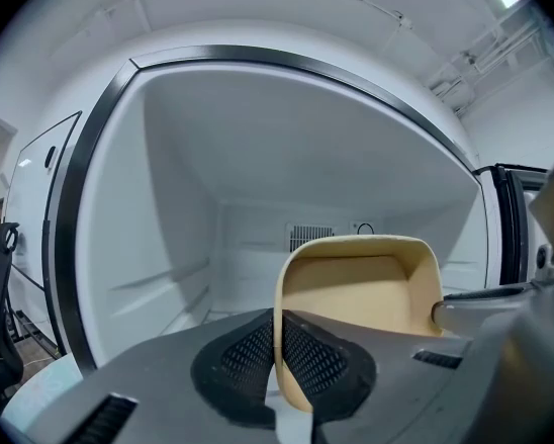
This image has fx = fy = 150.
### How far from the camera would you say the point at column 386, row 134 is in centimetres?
8.7

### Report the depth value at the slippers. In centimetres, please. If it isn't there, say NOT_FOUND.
NOT_FOUND

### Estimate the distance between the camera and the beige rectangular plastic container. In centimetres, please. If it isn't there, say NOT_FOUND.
13.3

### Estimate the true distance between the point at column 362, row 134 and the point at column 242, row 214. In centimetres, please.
21.0

